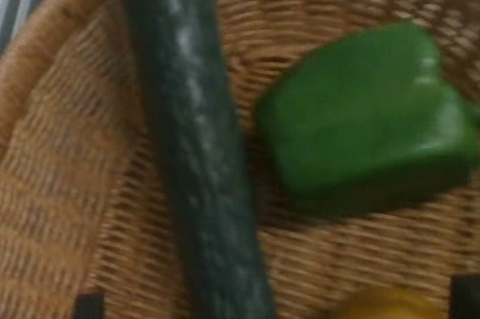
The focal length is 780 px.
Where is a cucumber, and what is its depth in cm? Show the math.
Location: (196, 133)
Edge pixels: (157, 159), (243, 142)
Apparent size = √((243 - 157)² + (159 - 142)²) = 88 px
True size ≈ 3.6 cm
Depth = focal length · true size / apparent size = 780 · 3.6 / 88 = 31.9 cm
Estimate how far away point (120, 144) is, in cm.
39.2
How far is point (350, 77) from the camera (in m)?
0.306
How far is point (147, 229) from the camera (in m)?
0.378
